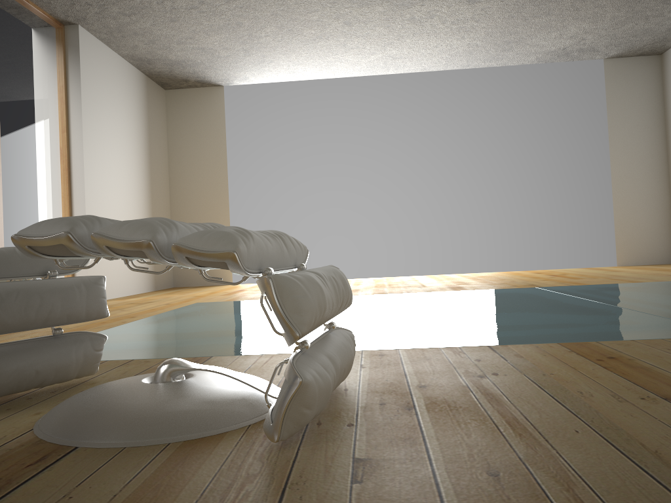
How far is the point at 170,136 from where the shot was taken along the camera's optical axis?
23.6ft

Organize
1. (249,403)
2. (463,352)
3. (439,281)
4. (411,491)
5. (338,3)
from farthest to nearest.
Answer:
1. (439,281)
2. (338,3)
3. (463,352)
4. (249,403)
5. (411,491)

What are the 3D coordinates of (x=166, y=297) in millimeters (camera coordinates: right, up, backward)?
(-1531, -575, -5251)

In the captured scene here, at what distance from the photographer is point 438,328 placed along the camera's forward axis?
2.38 m

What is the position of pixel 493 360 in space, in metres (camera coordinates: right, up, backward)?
(0.46, -0.36, -1.67)

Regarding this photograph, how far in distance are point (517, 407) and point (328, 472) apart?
1.59ft

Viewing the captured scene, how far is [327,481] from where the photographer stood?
2.79 feet

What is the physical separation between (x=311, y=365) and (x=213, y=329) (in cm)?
175

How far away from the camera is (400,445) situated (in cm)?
99

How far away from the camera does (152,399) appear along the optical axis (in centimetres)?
118

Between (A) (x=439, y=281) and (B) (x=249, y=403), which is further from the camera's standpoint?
(A) (x=439, y=281)

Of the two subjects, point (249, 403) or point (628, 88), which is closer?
point (249, 403)

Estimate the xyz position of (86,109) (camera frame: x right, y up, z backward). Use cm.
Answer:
(-222, 111, -517)

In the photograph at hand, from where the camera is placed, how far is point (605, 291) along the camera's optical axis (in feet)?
11.9

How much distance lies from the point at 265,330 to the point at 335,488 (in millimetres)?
1801

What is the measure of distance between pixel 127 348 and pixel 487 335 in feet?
4.51

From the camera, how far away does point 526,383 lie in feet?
4.52

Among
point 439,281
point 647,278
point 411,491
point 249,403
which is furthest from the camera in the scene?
point 439,281

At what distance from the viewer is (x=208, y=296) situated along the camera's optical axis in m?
5.14

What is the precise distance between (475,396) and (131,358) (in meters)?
1.26

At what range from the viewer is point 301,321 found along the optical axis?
1003 mm

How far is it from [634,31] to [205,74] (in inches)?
183

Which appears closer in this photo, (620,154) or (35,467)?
(35,467)
